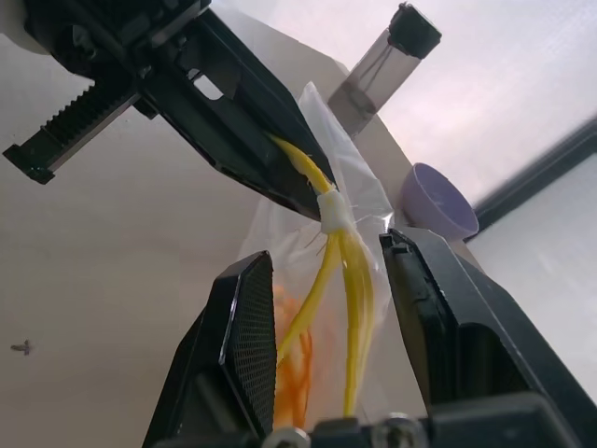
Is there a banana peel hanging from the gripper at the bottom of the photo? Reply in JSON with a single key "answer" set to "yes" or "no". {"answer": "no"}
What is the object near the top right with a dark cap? A clear container with a black lid
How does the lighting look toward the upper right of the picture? Bright and washed out
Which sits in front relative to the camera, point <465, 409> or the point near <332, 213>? Out of point <465, 409> and the point near <332, 213>, closest to the camera is point <465, 409>.
